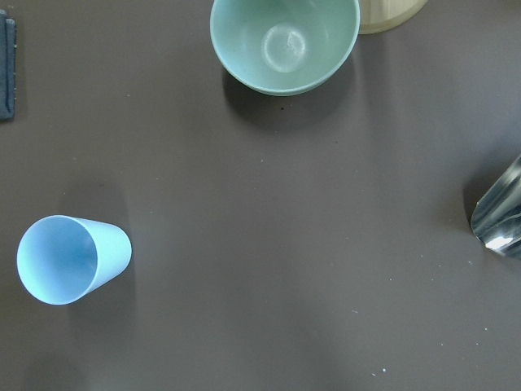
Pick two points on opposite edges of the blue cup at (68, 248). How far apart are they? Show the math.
Physical span ≈ 7.6 cm
Opposite edges: (49, 216), (93, 290)
Apparent span = √((93 − 49)² + (290 − 216)²) = 86 px
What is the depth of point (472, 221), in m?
0.35
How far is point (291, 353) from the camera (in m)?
0.37
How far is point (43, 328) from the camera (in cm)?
40.8
